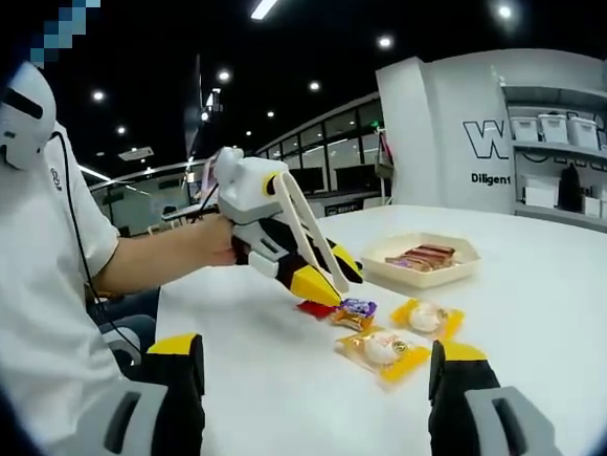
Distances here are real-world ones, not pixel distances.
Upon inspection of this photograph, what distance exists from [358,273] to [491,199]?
2.579 meters

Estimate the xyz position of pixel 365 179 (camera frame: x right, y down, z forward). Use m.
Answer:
(0.880, -0.691, 3.005)

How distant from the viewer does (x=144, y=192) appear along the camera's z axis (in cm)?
437.3

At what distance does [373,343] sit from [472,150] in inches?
105.62

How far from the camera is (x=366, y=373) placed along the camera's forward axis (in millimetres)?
146

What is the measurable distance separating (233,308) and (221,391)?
0.481ft

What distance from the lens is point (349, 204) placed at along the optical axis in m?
2.565

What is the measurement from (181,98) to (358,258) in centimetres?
384.1

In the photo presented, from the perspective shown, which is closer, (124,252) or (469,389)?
(469,389)

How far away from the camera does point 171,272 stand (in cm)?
27.4

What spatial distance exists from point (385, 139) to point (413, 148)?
409mm

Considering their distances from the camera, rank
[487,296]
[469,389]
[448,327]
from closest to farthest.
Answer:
1. [469,389]
2. [448,327]
3. [487,296]

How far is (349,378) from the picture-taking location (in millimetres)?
144

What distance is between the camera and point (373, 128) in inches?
132.35

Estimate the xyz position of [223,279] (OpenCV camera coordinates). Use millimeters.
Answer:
(-152, 96, 391)

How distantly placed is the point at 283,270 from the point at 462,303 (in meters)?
0.219

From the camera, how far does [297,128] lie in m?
4.767

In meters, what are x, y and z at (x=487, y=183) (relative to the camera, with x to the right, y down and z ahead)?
(2.032, -0.524, 1.791)

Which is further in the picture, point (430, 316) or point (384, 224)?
point (384, 224)

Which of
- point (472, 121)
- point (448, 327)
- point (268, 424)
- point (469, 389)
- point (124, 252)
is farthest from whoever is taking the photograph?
point (472, 121)

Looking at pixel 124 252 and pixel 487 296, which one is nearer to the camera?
pixel 487 296

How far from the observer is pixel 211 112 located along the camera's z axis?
0.950 m

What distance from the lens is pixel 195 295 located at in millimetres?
329
